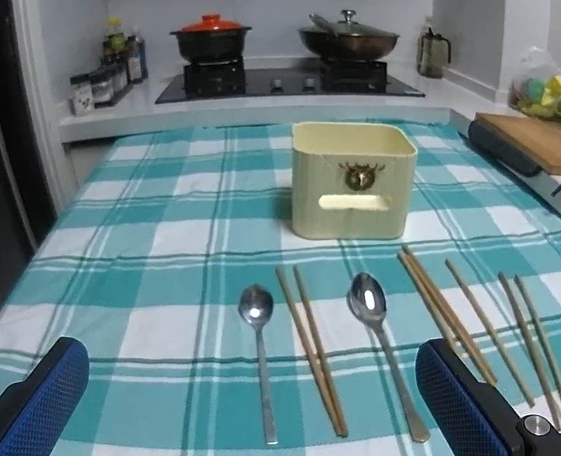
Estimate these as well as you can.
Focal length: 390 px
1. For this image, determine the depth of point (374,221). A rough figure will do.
Approximately 0.51 m.
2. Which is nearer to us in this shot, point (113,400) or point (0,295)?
Point (113,400) is closest.
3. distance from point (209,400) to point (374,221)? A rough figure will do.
Roughly 0.32 m.
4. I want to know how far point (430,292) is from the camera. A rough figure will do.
Point (430,292) sits about 0.43 m away.
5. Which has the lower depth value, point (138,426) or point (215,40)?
Point (138,426) is closer to the camera.
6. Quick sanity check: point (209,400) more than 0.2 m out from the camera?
Yes
